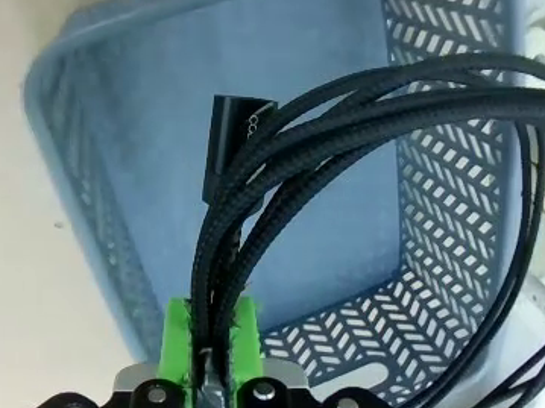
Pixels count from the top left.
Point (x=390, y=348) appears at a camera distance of 16 in.
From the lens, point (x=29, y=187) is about 13 in away.
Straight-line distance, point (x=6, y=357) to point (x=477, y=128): 14 in.
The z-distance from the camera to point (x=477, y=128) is 12 in.
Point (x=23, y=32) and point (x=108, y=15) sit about 4 in from each other.
